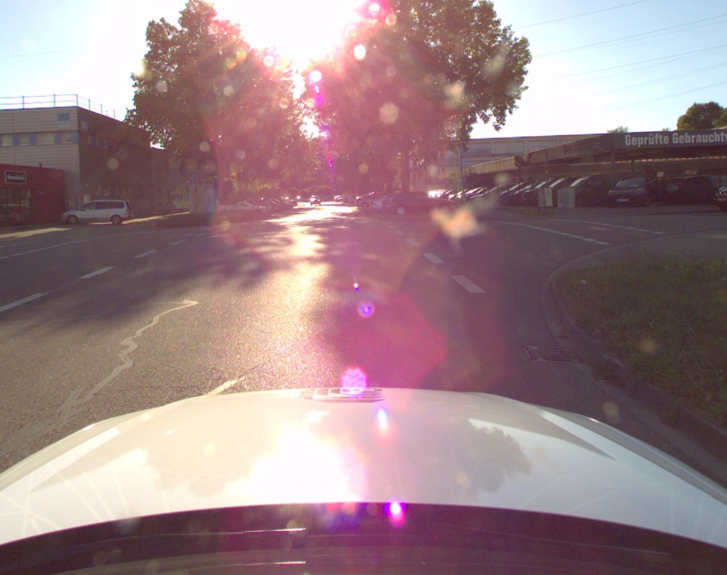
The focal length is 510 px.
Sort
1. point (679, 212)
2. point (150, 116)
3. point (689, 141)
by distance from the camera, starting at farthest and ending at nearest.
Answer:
point (150, 116), point (689, 141), point (679, 212)

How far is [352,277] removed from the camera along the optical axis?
9394 mm

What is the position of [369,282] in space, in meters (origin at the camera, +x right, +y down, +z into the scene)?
(0.08, -0.11, 8.88)

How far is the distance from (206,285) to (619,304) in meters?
6.29

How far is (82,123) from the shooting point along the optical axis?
36017 mm

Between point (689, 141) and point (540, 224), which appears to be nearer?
point (540, 224)

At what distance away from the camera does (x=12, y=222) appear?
30611mm

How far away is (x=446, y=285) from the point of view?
8549 millimetres

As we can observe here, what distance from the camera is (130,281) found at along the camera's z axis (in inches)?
386

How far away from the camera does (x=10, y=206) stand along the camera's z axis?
1340 inches

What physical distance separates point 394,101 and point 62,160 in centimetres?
2499

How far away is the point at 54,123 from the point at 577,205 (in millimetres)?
36339

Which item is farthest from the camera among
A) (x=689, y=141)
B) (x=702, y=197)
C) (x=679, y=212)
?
(x=689, y=141)

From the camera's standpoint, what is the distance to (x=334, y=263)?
10.9 m

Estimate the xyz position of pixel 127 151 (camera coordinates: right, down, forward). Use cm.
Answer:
(-2235, -1242, 4502)

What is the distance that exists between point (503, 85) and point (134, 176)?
112ft

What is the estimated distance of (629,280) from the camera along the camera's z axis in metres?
7.05

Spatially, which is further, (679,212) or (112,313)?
(679,212)

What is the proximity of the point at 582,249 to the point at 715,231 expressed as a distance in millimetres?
5340

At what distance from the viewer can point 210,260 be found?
466 inches

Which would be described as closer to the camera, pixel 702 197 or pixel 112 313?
pixel 112 313

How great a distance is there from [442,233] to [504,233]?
1948mm

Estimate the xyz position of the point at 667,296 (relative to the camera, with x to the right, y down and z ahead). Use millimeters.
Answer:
(3375, 63, 5973)
